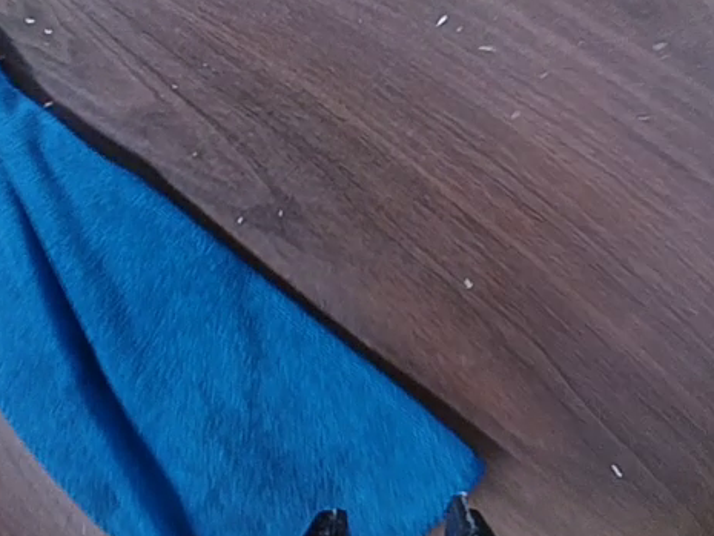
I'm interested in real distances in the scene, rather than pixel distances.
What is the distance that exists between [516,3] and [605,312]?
13.7cm

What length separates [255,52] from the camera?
211mm

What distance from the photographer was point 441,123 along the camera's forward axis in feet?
0.646

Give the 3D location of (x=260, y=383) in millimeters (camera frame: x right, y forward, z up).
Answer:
(-36, 190, -43)

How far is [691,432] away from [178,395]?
203mm

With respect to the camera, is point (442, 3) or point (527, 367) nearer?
point (527, 367)

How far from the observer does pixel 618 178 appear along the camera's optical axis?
0.609 ft

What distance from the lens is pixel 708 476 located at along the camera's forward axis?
0.542 feet

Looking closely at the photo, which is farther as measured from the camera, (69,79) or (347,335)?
(69,79)

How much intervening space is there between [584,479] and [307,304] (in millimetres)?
125

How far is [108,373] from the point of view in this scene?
0.196 m

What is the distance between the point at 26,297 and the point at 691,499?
0.979ft

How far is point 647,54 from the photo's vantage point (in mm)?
190

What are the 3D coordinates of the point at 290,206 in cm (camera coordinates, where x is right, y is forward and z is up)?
(-2.6, 20.0, 2.4)

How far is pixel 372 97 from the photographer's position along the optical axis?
202mm

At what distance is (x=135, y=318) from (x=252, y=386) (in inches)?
2.21

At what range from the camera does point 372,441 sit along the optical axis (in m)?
0.182

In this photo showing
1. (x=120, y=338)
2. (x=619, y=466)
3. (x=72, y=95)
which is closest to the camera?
(x=619, y=466)

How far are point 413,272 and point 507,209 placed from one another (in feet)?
0.140

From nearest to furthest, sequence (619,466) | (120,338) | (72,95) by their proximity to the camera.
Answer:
(619,466) → (120,338) → (72,95)

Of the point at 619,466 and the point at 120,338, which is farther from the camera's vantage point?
the point at 120,338

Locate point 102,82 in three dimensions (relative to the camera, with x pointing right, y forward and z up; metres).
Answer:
(-0.124, 0.220, 0.088)

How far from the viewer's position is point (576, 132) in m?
0.190
